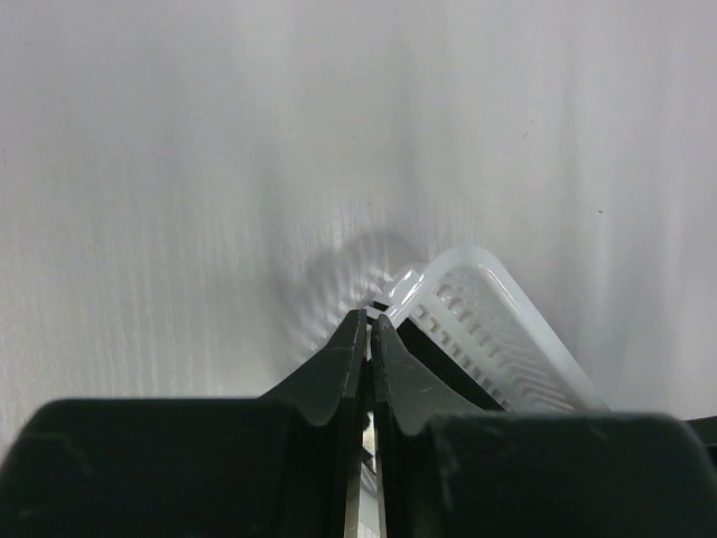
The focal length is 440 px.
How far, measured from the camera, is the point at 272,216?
0.17 m

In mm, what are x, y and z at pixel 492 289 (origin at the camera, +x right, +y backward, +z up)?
(63, -216, -10)

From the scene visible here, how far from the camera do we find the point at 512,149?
0.21m

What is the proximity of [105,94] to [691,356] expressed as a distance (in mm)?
371

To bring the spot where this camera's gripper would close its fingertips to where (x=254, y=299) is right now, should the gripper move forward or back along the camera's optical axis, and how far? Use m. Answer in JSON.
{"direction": "forward", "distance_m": 0.023}

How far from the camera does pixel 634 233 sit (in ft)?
0.85

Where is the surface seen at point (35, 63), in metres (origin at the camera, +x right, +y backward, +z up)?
(-0.102, -0.135, 0.064)

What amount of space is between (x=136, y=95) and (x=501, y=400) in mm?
215

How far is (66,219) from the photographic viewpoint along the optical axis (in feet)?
0.47

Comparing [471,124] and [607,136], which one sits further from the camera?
[607,136]

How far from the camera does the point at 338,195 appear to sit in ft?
0.59

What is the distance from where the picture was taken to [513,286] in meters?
0.22

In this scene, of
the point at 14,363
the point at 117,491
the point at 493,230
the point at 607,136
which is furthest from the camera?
the point at 607,136

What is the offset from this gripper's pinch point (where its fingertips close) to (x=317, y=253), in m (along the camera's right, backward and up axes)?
(-0.020, -0.031, 0.026)

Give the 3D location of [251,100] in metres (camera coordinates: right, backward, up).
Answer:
(-0.042, -0.162, 0.063)

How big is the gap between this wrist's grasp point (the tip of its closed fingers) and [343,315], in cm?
4.1

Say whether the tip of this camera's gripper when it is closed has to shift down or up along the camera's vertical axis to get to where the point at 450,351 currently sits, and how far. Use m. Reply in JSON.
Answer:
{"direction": "down", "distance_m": 0.020}

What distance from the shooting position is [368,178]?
185mm

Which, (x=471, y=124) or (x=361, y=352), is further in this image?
(x=471, y=124)

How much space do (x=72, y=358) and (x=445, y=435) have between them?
6.22 inches

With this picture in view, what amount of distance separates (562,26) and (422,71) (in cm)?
8.8

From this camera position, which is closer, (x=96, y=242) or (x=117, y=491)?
(x=117, y=491)

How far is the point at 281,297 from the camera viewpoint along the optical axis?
176 mm

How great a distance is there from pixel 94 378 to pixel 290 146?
0.11 meters

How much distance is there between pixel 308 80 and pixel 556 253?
156 millimetres

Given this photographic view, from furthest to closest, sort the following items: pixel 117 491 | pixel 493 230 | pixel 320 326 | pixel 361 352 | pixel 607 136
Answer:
pixel 607 136 → pixel 493 230 → pixel 320 326 → pixel 361 352 → pixel 117 491

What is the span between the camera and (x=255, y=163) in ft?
0.54
